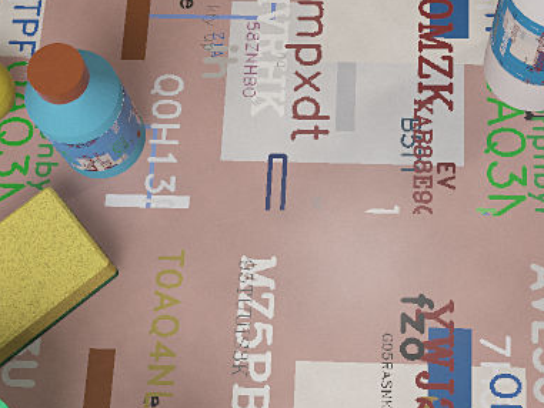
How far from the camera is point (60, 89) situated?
0.557 metres

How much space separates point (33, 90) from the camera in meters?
0.579

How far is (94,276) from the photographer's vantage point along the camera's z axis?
61.1 centimetres

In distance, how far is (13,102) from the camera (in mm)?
658

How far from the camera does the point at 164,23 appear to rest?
68.2 centimetres

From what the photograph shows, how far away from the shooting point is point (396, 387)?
1.986ft

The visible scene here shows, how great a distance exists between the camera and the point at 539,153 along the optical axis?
0.636 m
